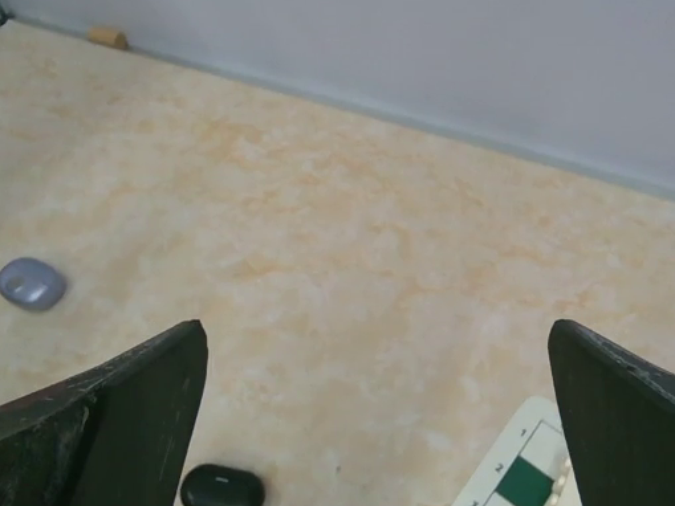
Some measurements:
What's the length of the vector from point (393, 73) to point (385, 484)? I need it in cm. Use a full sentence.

Measured in 3D, the distance from point (393, 73) to point (385, 484) is 46.1 cm.

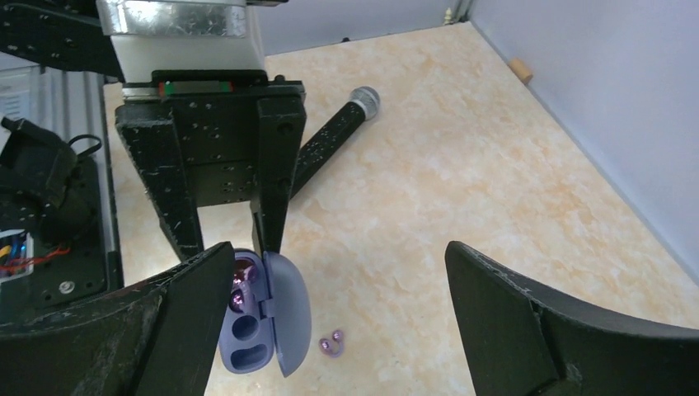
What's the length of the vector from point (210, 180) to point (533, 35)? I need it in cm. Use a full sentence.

Measured in 3D, the distance from point (210, 180) to point (533, 35) is 68.8 cm.

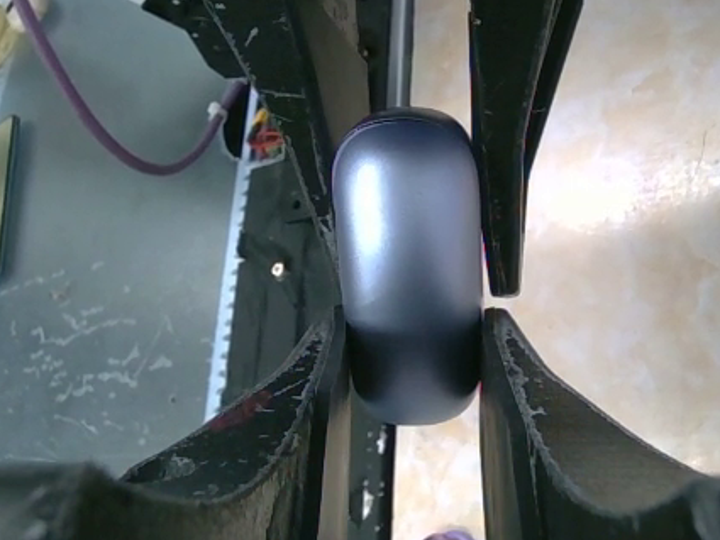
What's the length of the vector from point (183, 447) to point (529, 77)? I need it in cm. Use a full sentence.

Measured in 3D, the distance from point (183, 447) to point (529, 77) is 8.5 cm.

